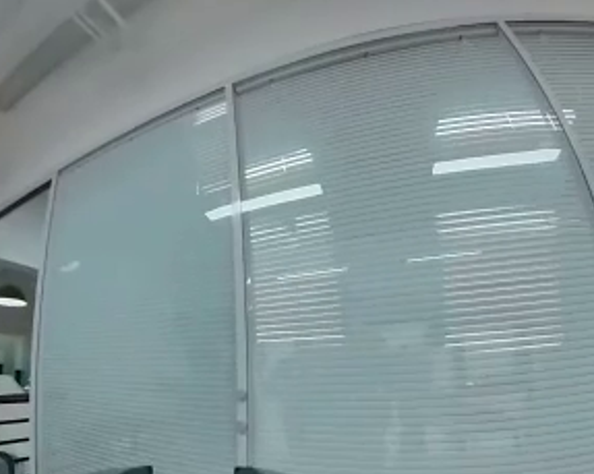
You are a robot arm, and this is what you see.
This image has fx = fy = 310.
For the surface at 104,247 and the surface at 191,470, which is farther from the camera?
The surface at 104,247 is further.
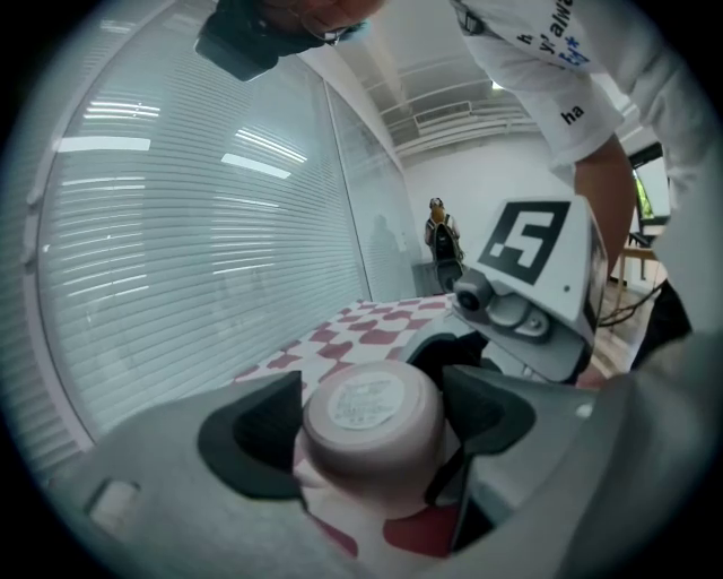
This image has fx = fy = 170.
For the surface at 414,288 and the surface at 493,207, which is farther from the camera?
The surface at 493,207 is further.
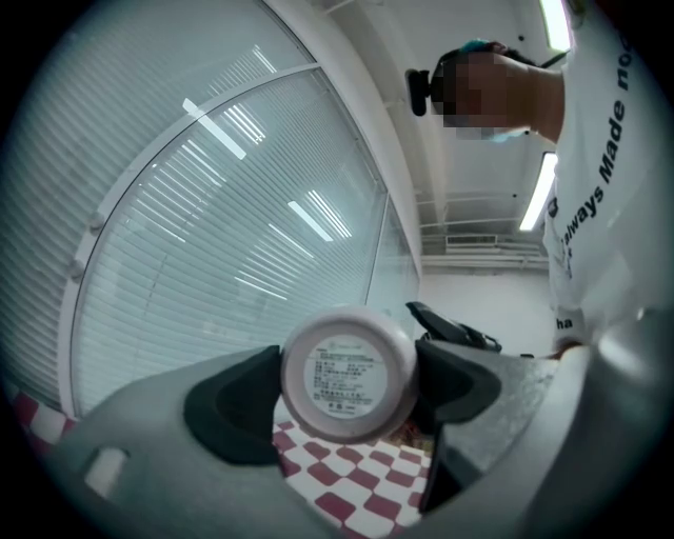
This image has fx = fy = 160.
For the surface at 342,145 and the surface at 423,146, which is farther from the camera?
The surface at 423,146 is further.
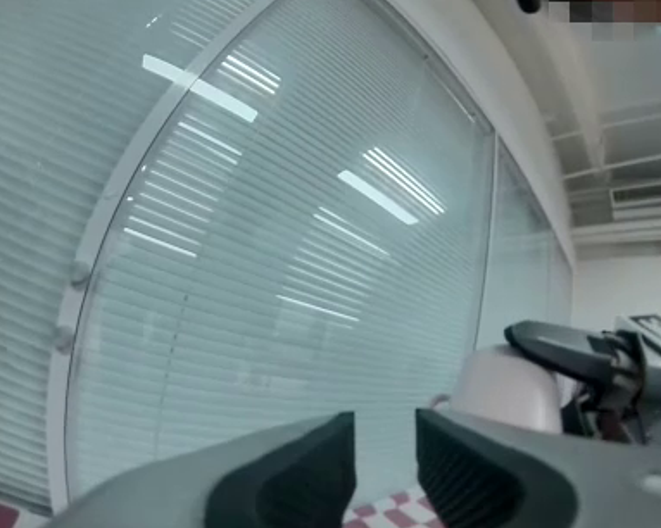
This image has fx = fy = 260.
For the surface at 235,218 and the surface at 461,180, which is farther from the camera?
The surface at 461,180 is further.
